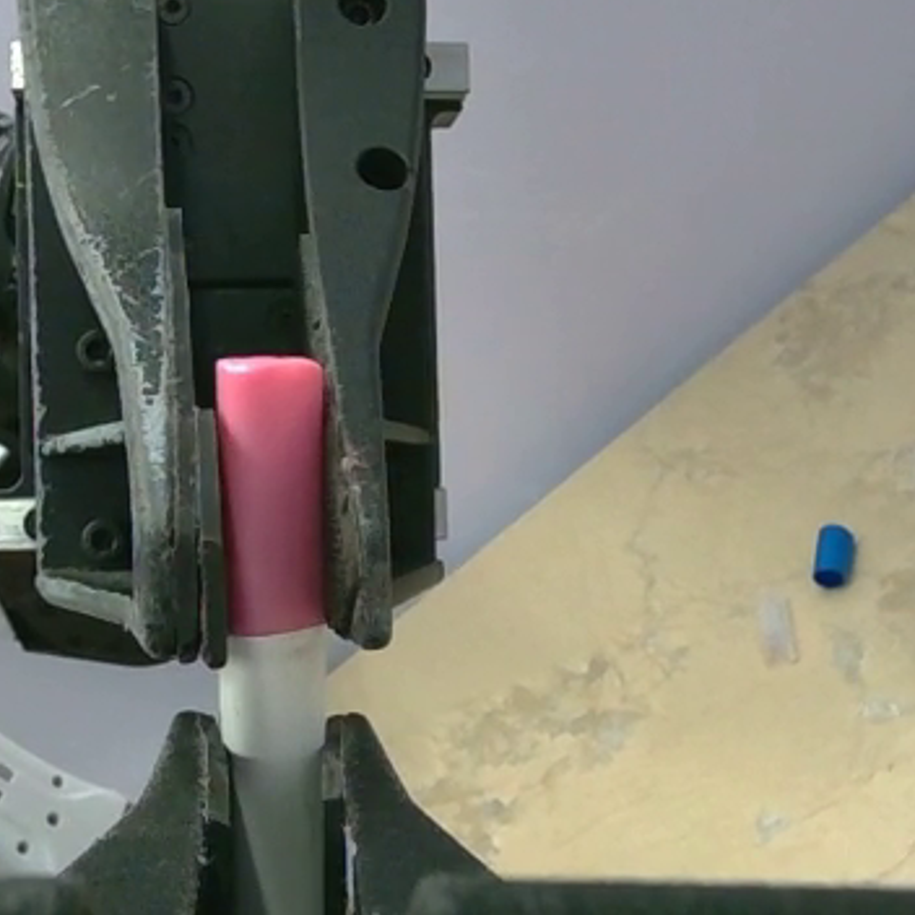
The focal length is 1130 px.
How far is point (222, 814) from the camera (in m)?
0.092
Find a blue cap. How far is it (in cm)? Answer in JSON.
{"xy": [838, 547], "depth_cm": 55.6}
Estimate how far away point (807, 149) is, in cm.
75.0
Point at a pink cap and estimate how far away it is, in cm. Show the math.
Position in the image: (263, 386)
Edge pixels: (270, 357), (270, 635)
Size in the image = 635 - 357 = 278 px
Actual size ~ 3.0 cm
Depth = focal length * actual size / size in the image = 1130 * 3.0 / 278 = 12.2 cm
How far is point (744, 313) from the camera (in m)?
0.782
